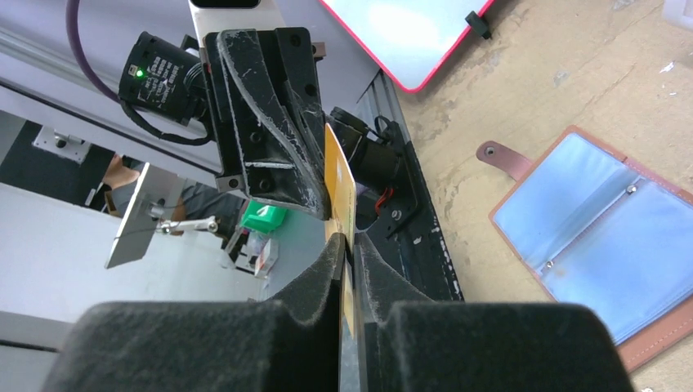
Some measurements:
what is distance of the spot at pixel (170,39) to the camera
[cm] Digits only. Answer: 64.7
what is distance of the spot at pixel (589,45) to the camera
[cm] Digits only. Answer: 30.4
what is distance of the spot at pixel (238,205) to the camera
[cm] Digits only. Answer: 170.7
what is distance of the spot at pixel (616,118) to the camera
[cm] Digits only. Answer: 26.0
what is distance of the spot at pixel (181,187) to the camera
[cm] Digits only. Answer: 119.8
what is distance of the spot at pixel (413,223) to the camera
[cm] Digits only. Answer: 43.4
